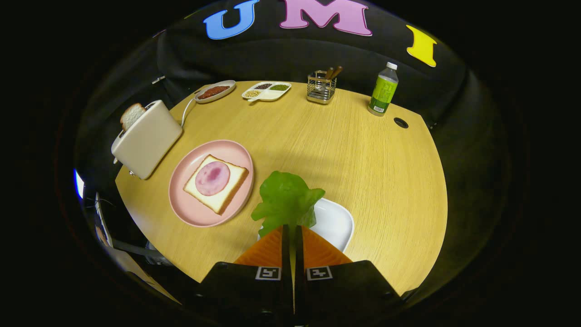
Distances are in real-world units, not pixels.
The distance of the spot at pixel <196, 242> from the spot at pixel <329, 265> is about 25 centimeters.
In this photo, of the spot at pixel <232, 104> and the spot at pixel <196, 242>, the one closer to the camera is the spot at pixel <196, 242>.
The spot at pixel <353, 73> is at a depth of 46 centimeters.
